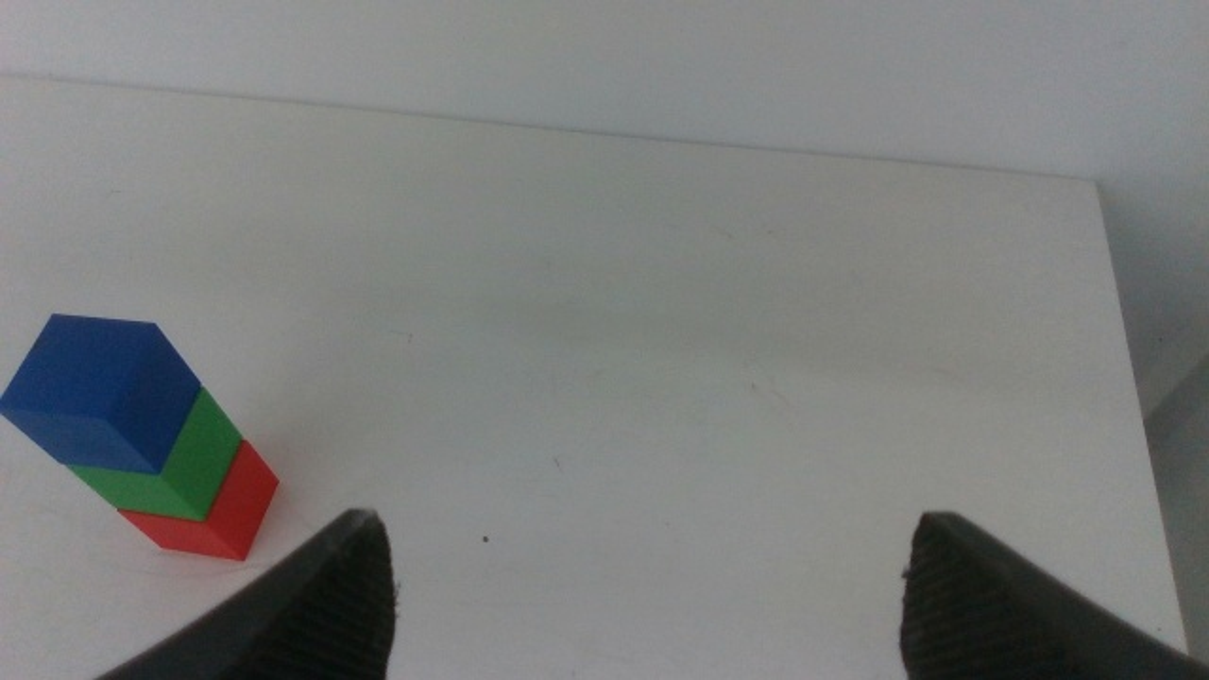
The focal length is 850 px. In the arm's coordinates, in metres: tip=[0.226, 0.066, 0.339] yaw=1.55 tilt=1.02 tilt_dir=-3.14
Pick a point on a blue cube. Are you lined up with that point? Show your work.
Blue cube: pixel (102, 390)
Spot straight below the gripper: below the image
Error right in the image ≈ -0.225 m
Error up in the image ≈ 0.154 m
Image right, in the arm's axes = (cos(yaw), sin(yaw)) = (cos(1.55), sin(1.55)) = (0.021, 1.000)
Image up, in the arm's axes = (-sin(yaw), cos(yaw)) = (-1.000, 0.021)
Move = error right × image right + error up × image up = -0.225 × (0.021, 1.000) + 0.154 × (-1.000, 0.021) = (-0.159, -0.222) m
New position = tip + move = (0.226, 0.066) + (-0.159, -0.222) = (0.067, -0.156) m
Length of the move = √((-0.159)² + (-0.222)²) = 0.273 m
Lined up (within 0.02 m)? 0.273 ≥ 0.02, so no
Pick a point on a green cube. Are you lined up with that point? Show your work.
Green cube: pixel (178, 492)
Spot straight below the gripper: below the image
Error right in the image ≈ -0.221 m
Error up in the image ≈ 0.144 m
Image right, in the arm's axes = (cos(yaw), sin(yaw)) = (cos(1.55), sin(1.55)) = (0.021, 1.000)
Image up, in the arm's axes = (-sin(yaw), cos(yaw)) = (-1.000, 0.021)
Move = error right × image right + error up × image up = -0.221 × (0.021, 1.000) + 0.144 × (-1.000, 0.021) = (-0.149, -0.218) m
New position = tip + move = (0.226, 0.066) + (-0.149, -0.218) = (0.077, -0.152) m
Length of the move = √((-0.149)² + (-0.218)²) = 0.264 m
Lined up (within 0.02 m)? 0.264 ≥ 0.02, so no
